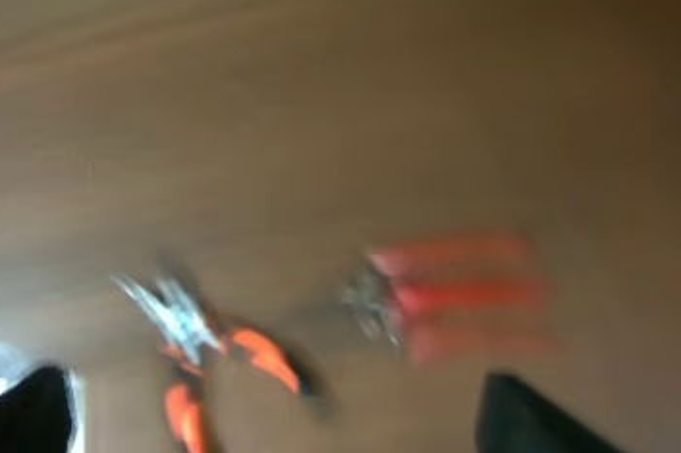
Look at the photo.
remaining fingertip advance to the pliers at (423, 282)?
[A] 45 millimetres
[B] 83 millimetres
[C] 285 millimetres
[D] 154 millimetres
[C] 285 millimetres
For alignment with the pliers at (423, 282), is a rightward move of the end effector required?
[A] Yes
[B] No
[A] Yes
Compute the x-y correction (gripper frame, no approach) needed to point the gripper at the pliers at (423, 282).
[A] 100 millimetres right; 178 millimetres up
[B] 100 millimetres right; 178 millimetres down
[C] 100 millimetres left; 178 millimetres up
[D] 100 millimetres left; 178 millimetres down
[B] 100 millimetres right; 178 millimetres down
